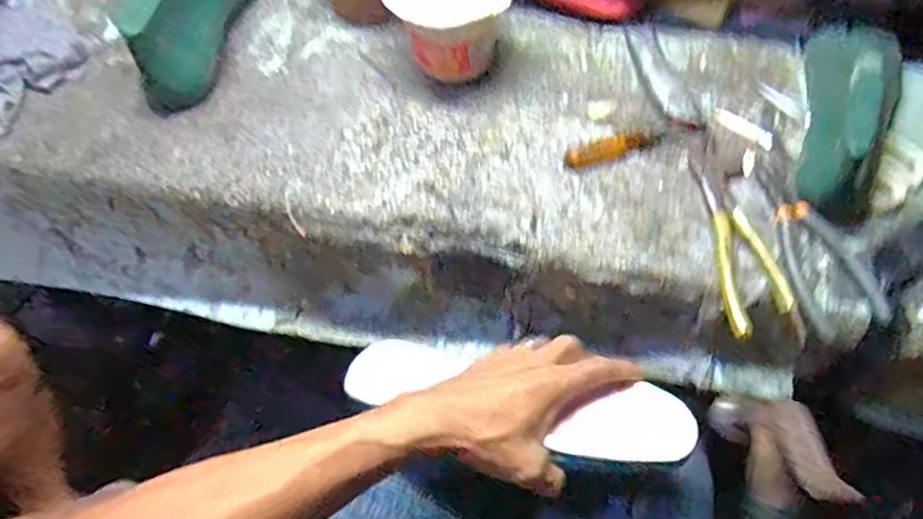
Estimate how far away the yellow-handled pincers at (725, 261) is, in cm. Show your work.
Edge pixels: (690, 157), (752, 335)
True span: about 15.4 cm
Apparent span = sqrt((752 - 690)^2 + (335 - 157)^2) = 188 px
Focal length: about 610 px
Distance = focal length * true span / apparent span = 610 * 15.4 / 188 = 50.0 cm
